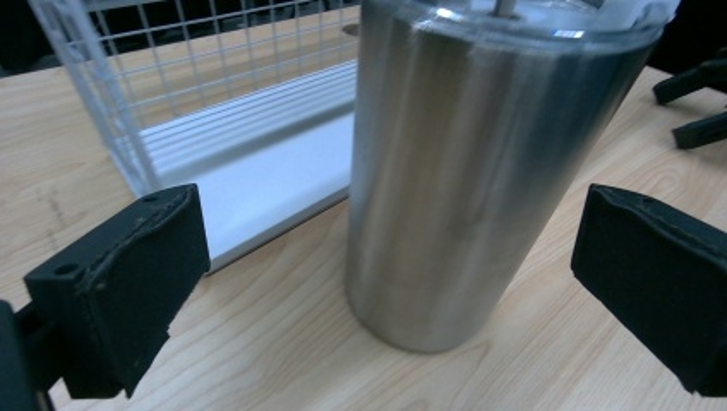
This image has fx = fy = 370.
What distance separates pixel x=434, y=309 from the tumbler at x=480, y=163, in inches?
Around 3.1 inches, point to point.
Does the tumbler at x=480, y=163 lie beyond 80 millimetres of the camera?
Yep.
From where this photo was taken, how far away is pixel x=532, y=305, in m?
Looks like 0.218 metres.
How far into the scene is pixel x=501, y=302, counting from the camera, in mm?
Estimated at 218 millimetres.
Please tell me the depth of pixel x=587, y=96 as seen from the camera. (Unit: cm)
Somewhere near 9.9 centimetres.
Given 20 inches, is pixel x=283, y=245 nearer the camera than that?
Yep.
